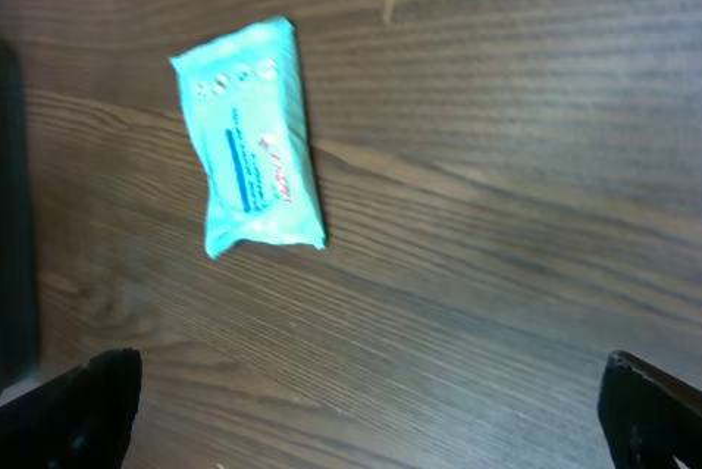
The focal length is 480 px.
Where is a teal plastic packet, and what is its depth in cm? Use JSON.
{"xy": [240, 72], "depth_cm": 27.5}
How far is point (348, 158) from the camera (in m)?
0.271
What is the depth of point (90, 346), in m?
0.417
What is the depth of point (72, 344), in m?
0.431
